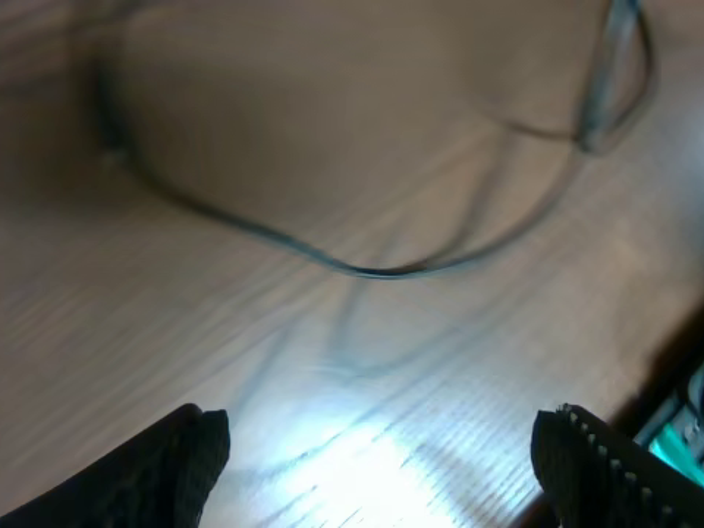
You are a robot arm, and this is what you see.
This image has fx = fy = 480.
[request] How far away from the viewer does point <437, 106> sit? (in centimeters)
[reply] about 30.3 centimeters
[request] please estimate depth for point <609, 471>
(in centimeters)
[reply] about 7.3 centimeters
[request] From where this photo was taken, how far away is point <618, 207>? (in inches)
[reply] about 12.9 inches
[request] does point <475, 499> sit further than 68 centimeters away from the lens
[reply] no
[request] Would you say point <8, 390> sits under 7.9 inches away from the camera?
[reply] no
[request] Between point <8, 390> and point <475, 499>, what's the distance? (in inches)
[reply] about 10.8 inches
